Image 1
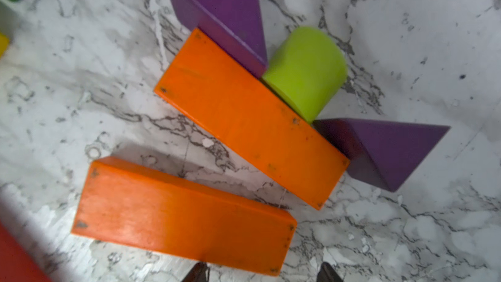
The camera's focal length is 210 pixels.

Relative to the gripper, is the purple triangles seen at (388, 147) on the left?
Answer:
no
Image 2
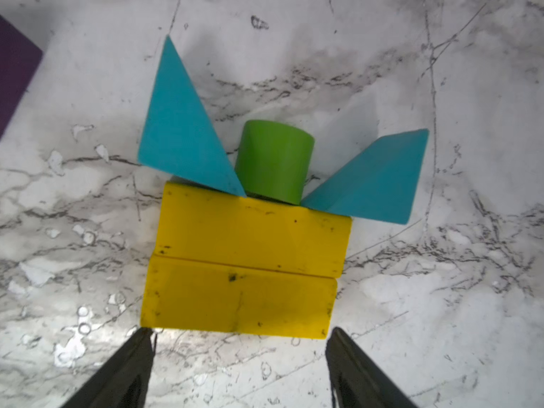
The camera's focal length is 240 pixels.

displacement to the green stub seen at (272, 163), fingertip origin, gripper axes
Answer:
1.2 cm to the right, 5.7 cm up and 4.0 cm forward, gripper frame.
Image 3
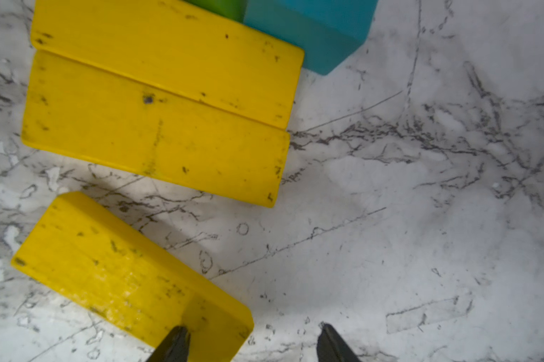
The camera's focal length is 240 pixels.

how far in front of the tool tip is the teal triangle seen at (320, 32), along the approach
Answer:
Around 3.6 cm forward.
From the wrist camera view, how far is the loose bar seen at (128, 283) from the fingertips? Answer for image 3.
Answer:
Distance is 5.4 cm.
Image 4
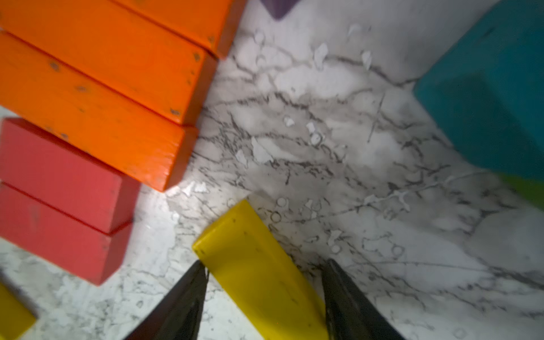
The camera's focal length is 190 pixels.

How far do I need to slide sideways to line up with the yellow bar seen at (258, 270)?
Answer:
Estimate: 0.4 cm to the left.
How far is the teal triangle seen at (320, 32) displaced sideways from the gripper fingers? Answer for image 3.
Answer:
Probably 2.2 cm to the right.
